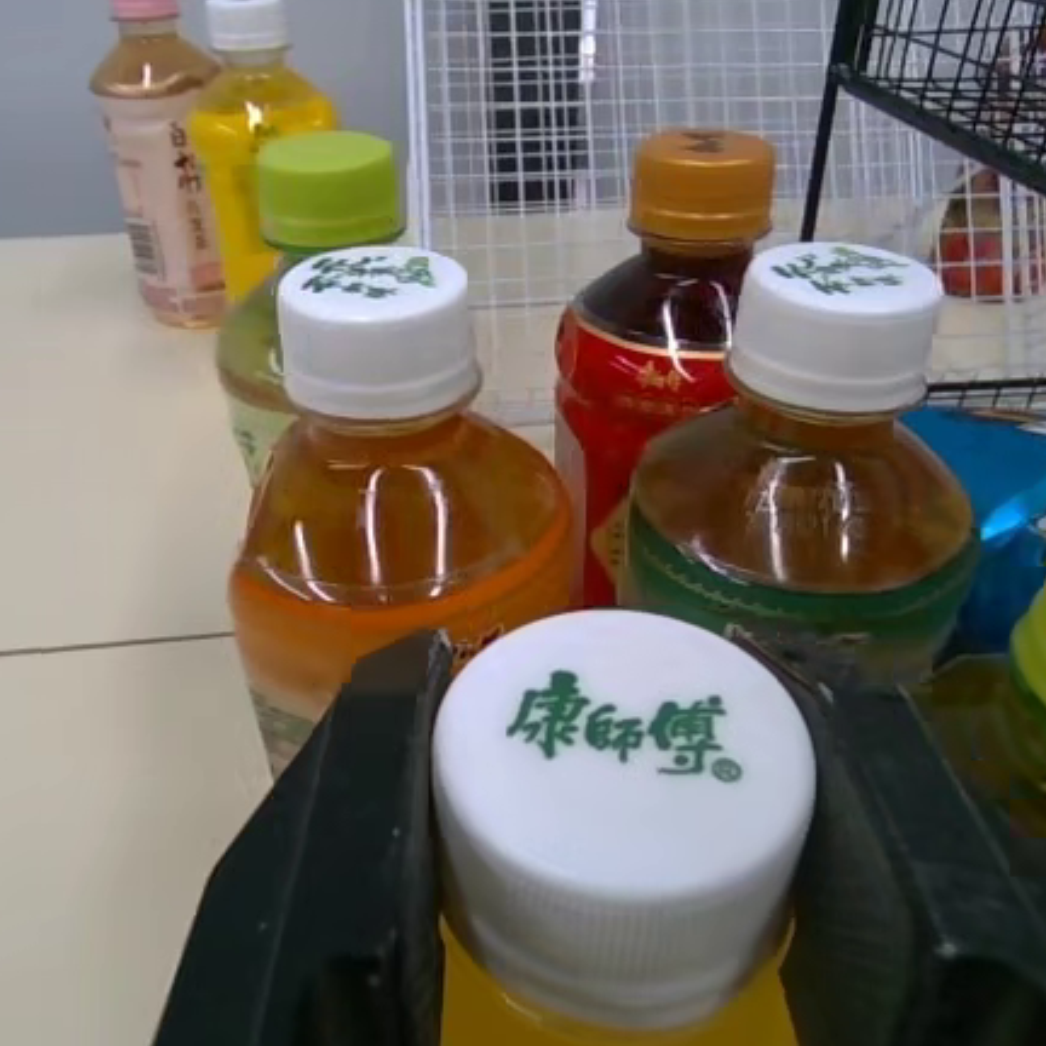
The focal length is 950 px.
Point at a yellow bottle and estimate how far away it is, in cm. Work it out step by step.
Location: (255, 105)
Edges: (199, 155), (336, 122)
Apparent size = sqrt((336 - 199)**2 + (155 - 122)**2) = 141 px
Physical size ~ 5.9 cm
Distance = focal length * physical size / apparent size = 950 * 5.9 / 141 = 39.8 cm
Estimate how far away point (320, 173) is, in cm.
19.1
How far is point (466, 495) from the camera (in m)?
0.152
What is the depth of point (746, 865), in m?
0.066
